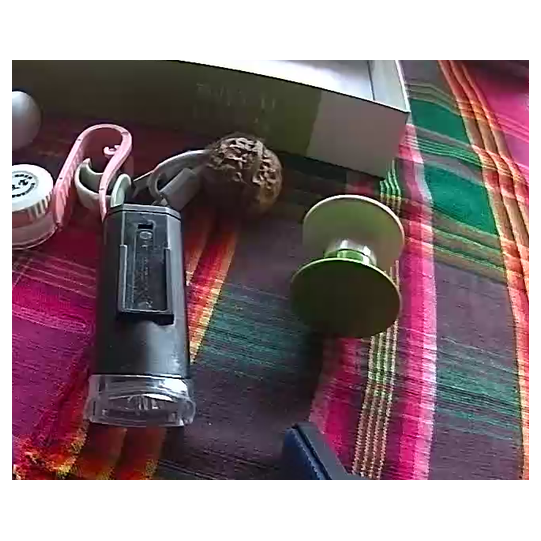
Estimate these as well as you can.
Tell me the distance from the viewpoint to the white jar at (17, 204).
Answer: Looks like 14.0 cm.
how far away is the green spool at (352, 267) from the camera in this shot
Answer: 13.3 cm or so.
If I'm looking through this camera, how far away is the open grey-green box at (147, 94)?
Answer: Approximately 19.4 cm.
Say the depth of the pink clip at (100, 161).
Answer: Close to 17.1 cm.
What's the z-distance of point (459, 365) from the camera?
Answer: Around 15.5 cm.
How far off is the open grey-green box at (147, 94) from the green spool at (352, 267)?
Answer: I get 12.1 cm.
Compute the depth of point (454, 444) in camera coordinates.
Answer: It's roughly 13.5 cm from the lens.
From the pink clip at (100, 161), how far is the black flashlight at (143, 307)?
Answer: Somewhere around 8.0 cm.
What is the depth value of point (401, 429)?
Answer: Estimated at 13.5 cm.
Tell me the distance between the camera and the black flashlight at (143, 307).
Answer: About 11.8 cm from the camera.
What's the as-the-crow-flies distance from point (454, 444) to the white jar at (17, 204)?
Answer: roughly 15.7 cm
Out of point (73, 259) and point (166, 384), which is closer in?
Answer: Looks like point (166, 384).
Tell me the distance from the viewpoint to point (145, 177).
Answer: Estimated at 16.8 cm.
